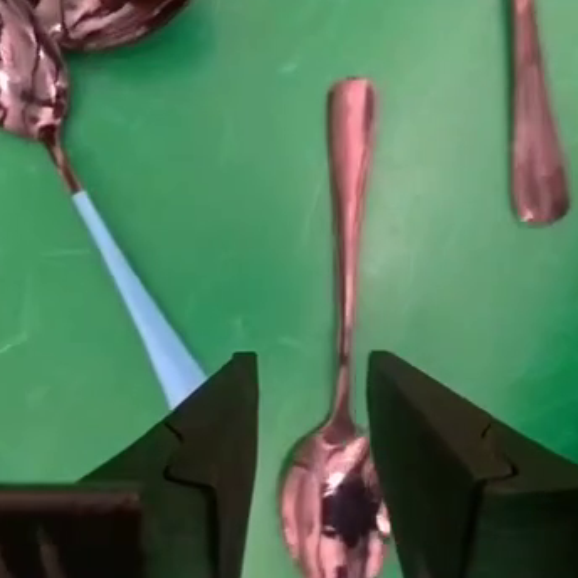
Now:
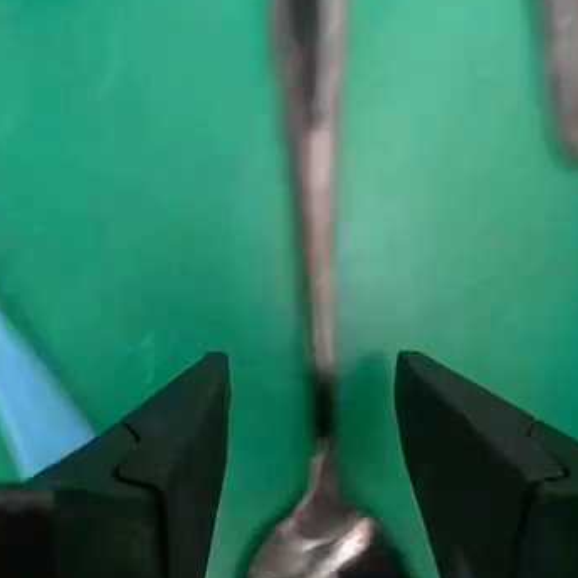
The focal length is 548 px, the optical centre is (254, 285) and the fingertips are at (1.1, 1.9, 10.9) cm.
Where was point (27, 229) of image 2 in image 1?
[169, 250]
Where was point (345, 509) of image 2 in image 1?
[353, 431]
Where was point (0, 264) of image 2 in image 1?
[152, 271]
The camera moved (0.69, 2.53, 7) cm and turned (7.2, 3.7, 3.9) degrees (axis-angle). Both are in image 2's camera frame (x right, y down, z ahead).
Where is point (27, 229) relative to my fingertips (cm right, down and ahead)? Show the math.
Same point in image 1: (169, 250)
Lens distortion: small
Corrected for the turn = (169, 250) rotated by (-7.2, -3.7, -3.9) degrees = (132, 326)
Parallax in x = 132 − 27 = 105 px
Pixels from centre = 132 − 254 = -122 px
Depth = (focal length × move right − pixels from centre × move ahead) ÷ parallax = (548 × 0.69 − (-122) × 7) ÷ 105 = (378.12 − (-854)) ÷ 105 = 1232.12 ÷ 105 = 11.7 cm
Right of the camera = (x − centre x) × depth ÷ focal length = (27 − 254) × 11.7 ÷ 548 = -4.8 cm
Down from the camera = (y − centre y) × depth ÷ focal length = (229 − 285) × 11.7 ÷ 548 = -1.2 cm
From the fingertips = (right, down, depth) − fingertips = (-4.8, -1.2, 11.7) − (1.1, 1.9, 10.9) = (-5.9, -3.1, 0.8) cm
Between the fingers? no
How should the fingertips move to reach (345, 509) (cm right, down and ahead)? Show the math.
Same point in image 1: (353, 431)
Lens distortion: small, but there's too little parallax to triangulate reliably
Depth ≈ 11.9 cm
Right of the camera = (x − centre x) × depth ÷ focal length = (345 − 254) × 11.9 ÷ 548 = 2.0 cm
Down from the camera = (y − centre y) × depth ÷ focal length = (509 − 285) × 11.9 ÷ 548 = 4.9 cm
From the fingertips = (right, down, depth) − fingertips = (2.0, 4.9, 11.9) − (1.1, 1.9, 10.9) = (0.9, 3.0, 1.0) cm
Between the fingers? no
